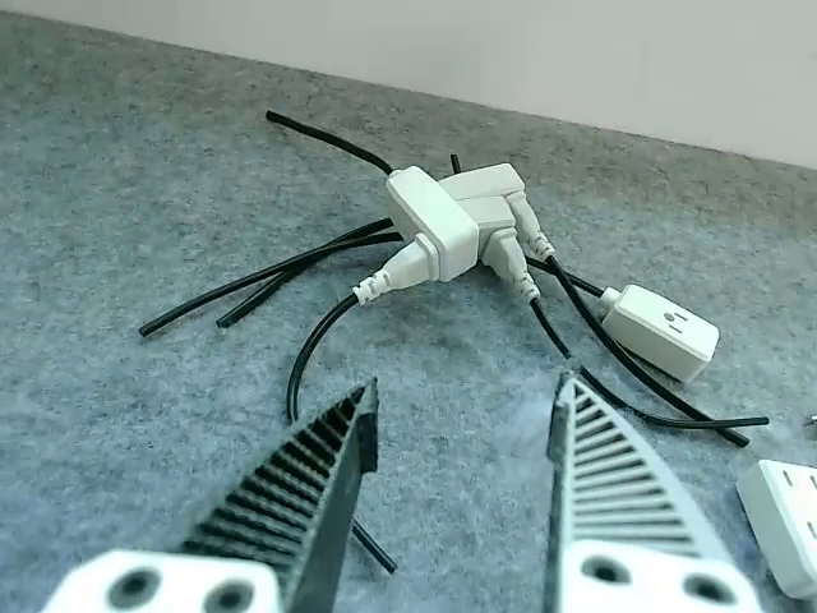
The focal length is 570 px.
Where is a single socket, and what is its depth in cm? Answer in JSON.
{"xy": [659, 330], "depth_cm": 26.3}
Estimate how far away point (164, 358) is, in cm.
22.0
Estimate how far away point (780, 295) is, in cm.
34.0
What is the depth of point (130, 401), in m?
0.205
